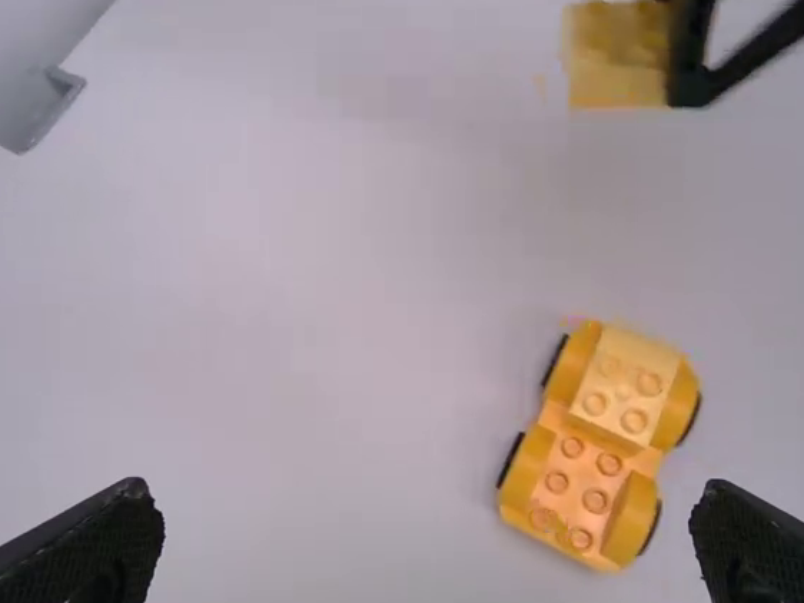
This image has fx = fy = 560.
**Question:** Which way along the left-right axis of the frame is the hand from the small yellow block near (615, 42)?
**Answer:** Left

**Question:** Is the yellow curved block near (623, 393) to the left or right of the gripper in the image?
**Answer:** Right

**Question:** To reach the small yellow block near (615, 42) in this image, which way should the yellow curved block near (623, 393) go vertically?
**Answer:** Up

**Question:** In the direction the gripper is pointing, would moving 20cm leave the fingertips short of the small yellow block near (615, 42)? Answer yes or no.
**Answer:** No

